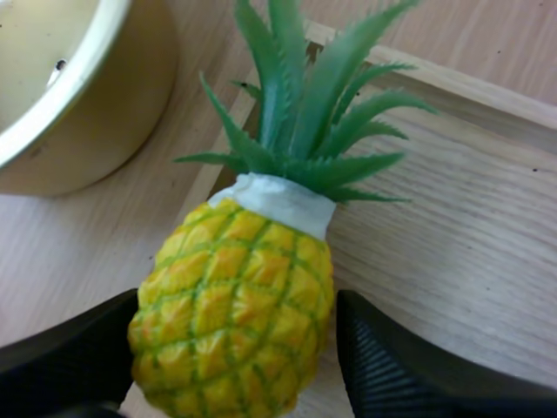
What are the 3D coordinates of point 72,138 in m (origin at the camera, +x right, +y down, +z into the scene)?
(-0.070, -0.025, 0.113)

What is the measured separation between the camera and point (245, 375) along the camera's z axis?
3.06 inches

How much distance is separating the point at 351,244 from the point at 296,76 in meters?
0.069

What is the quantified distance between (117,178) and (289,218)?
10.9 centimetres

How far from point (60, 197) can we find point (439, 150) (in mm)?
178

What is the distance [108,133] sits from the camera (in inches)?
5.07

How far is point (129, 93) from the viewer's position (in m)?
0.124

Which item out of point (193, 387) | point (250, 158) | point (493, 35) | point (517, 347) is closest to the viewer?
point (193, 387)

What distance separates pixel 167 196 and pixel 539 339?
16.1 centimetres

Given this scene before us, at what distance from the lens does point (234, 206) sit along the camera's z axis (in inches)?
3.69

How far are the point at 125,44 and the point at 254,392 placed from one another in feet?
0.363

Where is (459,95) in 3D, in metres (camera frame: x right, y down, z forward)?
(0.066, -0.043, 0.123)

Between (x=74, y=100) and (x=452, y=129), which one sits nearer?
(x=74, y=100)

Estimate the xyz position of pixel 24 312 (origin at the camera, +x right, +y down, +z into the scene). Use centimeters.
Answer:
(-12.4, 4.8, 16.2)

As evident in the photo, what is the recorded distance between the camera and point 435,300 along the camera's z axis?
0.128m

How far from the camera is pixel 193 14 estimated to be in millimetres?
170

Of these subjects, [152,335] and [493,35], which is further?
[493,35]

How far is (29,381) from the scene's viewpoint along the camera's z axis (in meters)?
0.063

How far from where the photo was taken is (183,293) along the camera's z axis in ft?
0.271

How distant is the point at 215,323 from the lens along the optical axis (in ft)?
0.257

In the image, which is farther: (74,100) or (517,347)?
(517,347)

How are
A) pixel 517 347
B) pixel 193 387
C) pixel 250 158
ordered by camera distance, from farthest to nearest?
pixel 517 347
pixel 250 158
pixel 193 387

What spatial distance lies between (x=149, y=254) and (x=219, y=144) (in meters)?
0.063
